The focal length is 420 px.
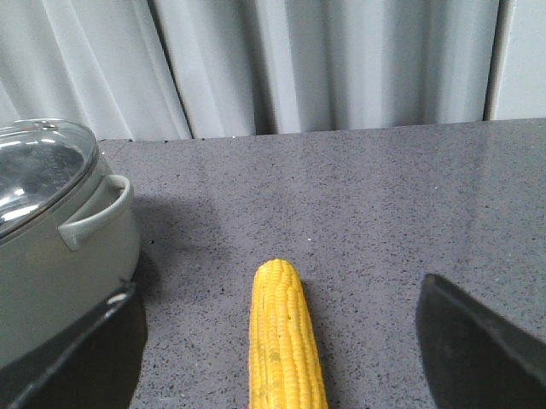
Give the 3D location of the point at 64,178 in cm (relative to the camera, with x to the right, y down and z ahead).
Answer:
(-22.7, -1.8, 45.1)

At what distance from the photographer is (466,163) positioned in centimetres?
52.2

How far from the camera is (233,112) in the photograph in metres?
0.647

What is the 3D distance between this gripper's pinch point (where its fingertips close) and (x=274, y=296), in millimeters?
216

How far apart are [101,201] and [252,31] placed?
36.4 cm

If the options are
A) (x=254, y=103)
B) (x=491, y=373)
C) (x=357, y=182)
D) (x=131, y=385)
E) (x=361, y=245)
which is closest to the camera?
(x=491, y=373)

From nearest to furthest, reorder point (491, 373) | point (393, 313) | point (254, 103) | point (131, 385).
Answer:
1. point (491, 373)
2. point (131, 385)
3. point (393, 313)
4. point (254, 103)

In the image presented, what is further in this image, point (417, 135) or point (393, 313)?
point (417, 135)

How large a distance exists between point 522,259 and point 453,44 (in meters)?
0.314

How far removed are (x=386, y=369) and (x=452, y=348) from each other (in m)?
0.243

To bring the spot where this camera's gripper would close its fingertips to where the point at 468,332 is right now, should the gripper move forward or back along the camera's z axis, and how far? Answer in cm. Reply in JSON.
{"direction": "back", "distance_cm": 2.8}

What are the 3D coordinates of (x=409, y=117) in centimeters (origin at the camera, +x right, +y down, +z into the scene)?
(20.2, -12.0, 63.8)

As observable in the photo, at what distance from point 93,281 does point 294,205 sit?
0.237m

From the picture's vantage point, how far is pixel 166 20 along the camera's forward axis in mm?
579

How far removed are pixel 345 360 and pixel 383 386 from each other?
0.033 meters

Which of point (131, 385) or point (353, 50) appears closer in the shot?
point (131, 385)

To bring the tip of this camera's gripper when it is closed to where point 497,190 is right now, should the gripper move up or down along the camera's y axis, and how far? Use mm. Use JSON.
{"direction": "up", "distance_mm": 38}

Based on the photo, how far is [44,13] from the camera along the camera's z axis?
0.619 meters

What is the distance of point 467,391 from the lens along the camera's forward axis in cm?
9.1

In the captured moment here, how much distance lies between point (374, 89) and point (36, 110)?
577mm

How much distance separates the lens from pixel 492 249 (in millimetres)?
399

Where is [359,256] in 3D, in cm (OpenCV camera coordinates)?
(8.3, 6.1, 41.5)

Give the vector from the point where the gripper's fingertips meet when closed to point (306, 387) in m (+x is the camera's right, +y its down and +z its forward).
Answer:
(0.018, 0.089, 0.148)

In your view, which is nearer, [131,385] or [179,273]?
[131,385]

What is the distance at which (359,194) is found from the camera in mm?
500

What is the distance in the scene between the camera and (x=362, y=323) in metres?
0.351

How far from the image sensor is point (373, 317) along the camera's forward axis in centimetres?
35.5
